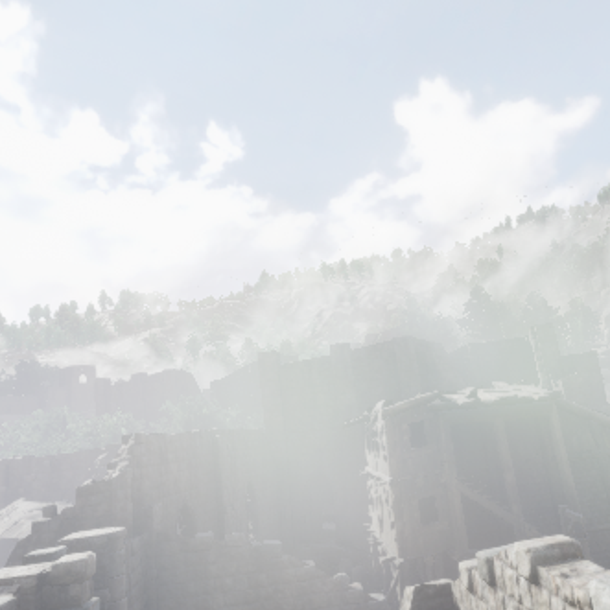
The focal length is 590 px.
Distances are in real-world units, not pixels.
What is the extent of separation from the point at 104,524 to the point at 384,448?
1035 centimetres

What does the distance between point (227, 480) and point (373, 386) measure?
12.6 meters

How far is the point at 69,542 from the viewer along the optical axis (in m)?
16.8

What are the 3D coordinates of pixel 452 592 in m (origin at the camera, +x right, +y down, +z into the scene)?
(3.24, 6.29, 12.63)

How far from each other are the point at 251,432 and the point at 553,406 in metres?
18.1

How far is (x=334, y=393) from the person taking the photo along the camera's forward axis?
39.1m

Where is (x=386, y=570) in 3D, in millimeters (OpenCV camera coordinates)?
(3696, 11823, 25971)

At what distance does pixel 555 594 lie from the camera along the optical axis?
23.3 feet

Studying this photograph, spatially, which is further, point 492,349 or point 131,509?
point 492,349

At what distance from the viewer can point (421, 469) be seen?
22694 millimetres

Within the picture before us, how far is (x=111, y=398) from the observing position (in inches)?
2695

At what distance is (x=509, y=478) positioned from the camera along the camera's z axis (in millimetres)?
22263

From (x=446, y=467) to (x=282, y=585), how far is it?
288 inches

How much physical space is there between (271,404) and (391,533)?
1724 cm

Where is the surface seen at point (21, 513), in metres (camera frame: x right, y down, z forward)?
(-17.10, 12.95, 38.28)

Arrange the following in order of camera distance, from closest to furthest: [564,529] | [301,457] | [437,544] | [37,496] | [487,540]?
[564,529], [437,544], [487,540], [301,457], [37,496]

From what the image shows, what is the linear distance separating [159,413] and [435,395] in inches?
1894

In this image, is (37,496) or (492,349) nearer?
(37,496)

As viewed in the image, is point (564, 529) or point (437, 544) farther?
point (437, 544)

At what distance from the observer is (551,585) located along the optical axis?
7185 millimetres

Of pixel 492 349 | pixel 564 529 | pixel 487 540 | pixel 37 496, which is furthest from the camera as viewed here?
pixel 492 349

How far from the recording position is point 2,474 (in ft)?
142

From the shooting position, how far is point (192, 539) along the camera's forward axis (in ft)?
71.0
